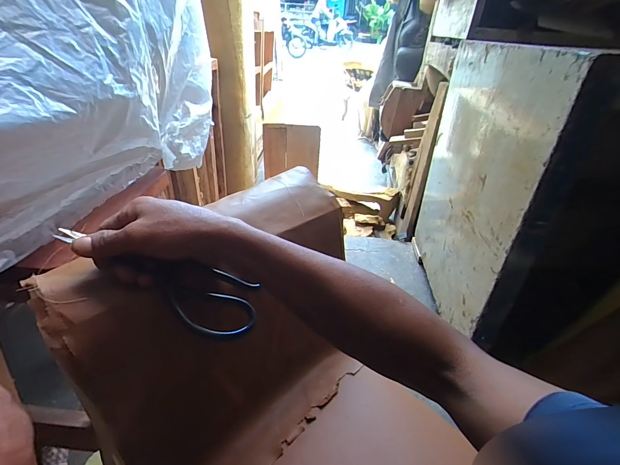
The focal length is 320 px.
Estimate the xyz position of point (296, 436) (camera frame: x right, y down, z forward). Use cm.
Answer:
(-1.8, 27.7, 44.1)

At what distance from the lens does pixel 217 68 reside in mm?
1316

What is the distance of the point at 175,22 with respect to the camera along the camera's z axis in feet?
2.112

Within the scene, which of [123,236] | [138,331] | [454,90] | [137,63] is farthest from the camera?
[454,90]

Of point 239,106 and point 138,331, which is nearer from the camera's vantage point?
point 138,331

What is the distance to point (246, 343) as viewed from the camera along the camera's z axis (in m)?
0.419

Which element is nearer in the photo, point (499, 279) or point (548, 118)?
point (548, 118)

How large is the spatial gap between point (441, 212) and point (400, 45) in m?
1.373

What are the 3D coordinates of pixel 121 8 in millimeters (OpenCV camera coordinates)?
(-271, -322, 466)

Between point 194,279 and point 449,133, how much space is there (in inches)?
34.98

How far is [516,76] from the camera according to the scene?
2.004ft

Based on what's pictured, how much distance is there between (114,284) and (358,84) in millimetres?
2776

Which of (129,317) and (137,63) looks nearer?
(129,317)

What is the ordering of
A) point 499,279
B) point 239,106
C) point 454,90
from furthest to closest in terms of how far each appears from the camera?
point 239,106 → point 454,90 → point 499,279

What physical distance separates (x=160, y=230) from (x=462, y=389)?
0.939ft

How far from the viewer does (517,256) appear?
22.87 inches

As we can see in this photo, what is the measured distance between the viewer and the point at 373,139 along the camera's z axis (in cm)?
262.9

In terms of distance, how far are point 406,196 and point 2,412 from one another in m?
1.377

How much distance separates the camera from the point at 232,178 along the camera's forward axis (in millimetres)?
1618

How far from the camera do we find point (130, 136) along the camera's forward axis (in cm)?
50.8

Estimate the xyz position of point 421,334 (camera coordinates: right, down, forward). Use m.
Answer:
(0.096, 0.088, 0.280)

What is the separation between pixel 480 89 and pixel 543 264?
0.450 metres

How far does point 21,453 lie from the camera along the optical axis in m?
0.224
